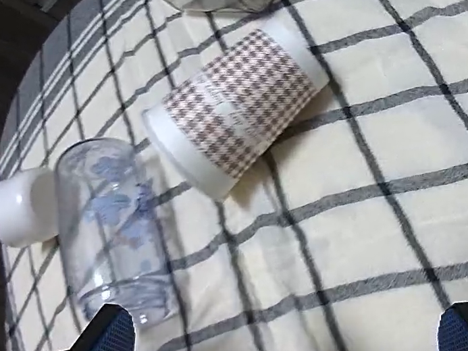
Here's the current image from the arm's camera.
- The houndstooth paper cup near 240,109: how wide?
- Around 2.2 inches
- How long is the houndstooth paper cup near 240,109 from one end to the other?
- Around 3.6 inches
- What distance is the houndstooth paper cup near 240,109 from the camera at?
- Around 8.1 inches
